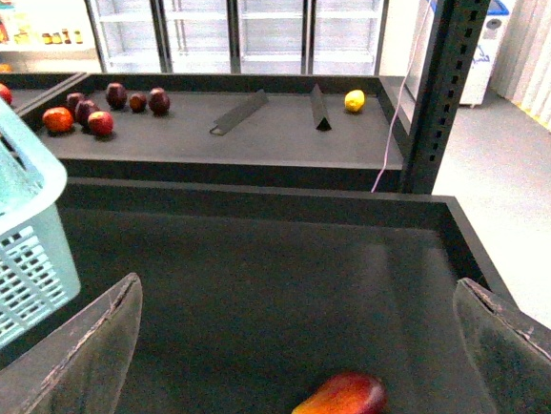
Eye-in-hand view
Depth of the orange-and-red mango-like fruit located at (x=339, y=403) from the viewer? Tell me briefly.
Answer: Roughly 44.0 centimetres from the viewpoint.
Which lies at the greater depth: the spot at (x=10, y=200) or the spot at (x=349, y=354)? Answer in a sentence.
Answer: My answer is the spot at (x=349, y=354).
how far away is the spot at (x=125, y=336) from the camera in this shot
Answer in a sentence.
Answer: The spot at (x=125, y=336) sits about 8.7 centimetres away.
What's the depth of the spot at (x=404, y=288) in this frame? Answer in a sentence.
Answer: It's roughly 65.9 centimetres from the lens.
